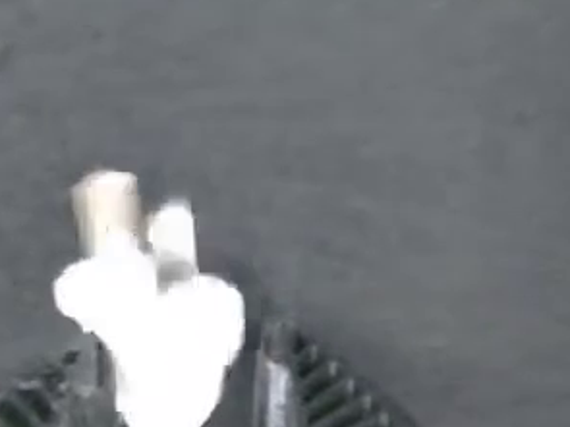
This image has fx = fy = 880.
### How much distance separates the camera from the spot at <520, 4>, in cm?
10.6

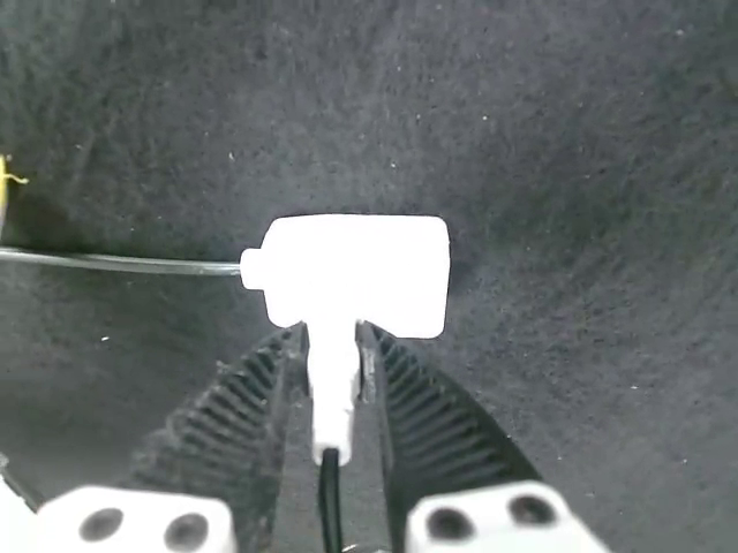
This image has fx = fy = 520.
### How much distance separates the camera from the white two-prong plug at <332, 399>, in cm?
12.1

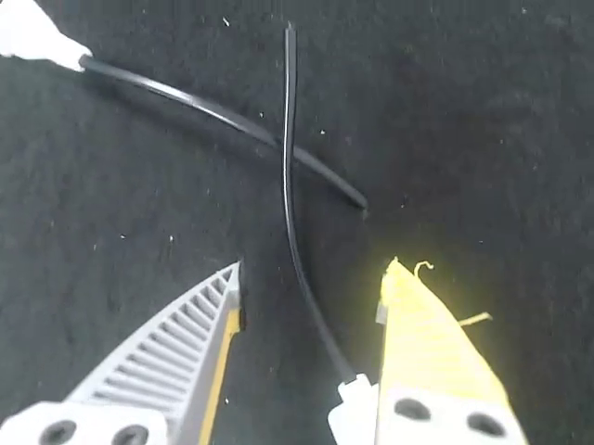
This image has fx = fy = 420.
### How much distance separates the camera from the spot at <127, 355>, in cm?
8.9

